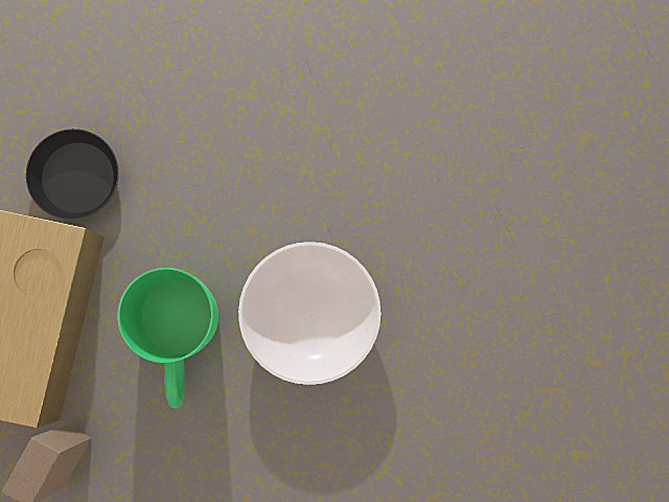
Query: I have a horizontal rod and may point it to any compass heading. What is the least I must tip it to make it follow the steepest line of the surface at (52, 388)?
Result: about 90 degrees
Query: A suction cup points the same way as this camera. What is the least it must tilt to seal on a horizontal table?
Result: about 6 degrees
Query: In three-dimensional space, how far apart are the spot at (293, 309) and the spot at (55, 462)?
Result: about 25 cm
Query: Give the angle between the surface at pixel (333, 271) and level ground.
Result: about 43 degrees
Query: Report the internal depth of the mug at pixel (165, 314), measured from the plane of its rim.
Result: about 7 cm
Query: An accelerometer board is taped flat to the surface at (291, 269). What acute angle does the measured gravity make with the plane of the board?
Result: about 48 degrees
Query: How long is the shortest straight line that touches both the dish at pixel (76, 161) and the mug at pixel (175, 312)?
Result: about 9 cm
